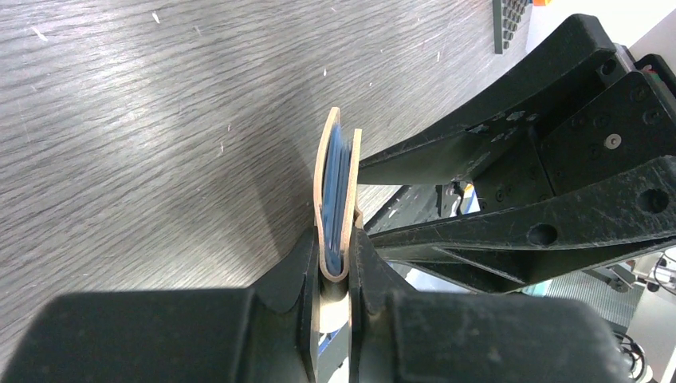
(1) How much depth separates the point at (141, 155) from the point at (655, 280)? Give it in meters.
Solution: 0.682m
(2) How much depth separates the point at (101, 138) from the point at (453, 251)? Give it in meters.
Solution: 0.040m
(3) How much depth separates the point at (559, 234) from the point at (195, 273)? Give it in meters.
Solution: 0.039m
(4) How far would I have to move to get from the point at (195, 273) to the point at (141, 155) in a straight line? Give it in meters.
Solution: 0.061m
